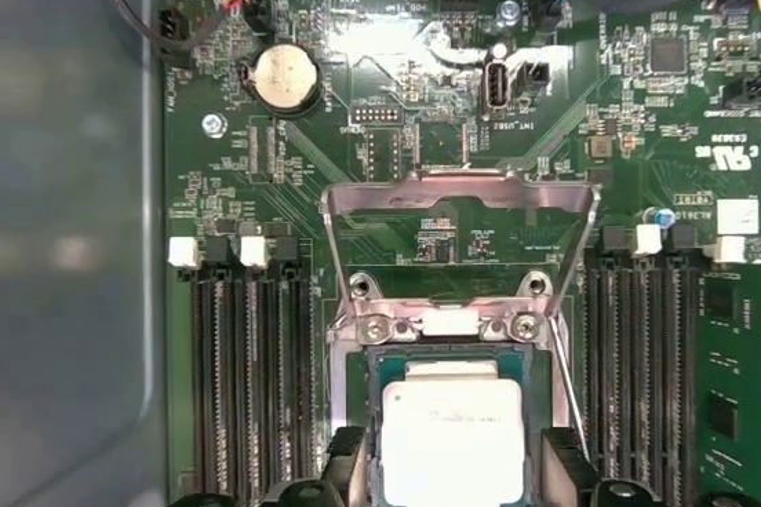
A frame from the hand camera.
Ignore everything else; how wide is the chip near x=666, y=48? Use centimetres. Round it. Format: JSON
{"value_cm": 1}
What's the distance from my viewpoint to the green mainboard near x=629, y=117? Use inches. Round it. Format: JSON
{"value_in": 7}
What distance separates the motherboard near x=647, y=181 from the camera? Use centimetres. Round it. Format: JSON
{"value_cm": 18}
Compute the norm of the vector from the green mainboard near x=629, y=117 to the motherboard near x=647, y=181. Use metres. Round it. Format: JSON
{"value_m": 0.02}
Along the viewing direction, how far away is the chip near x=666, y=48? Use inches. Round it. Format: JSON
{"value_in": 7}
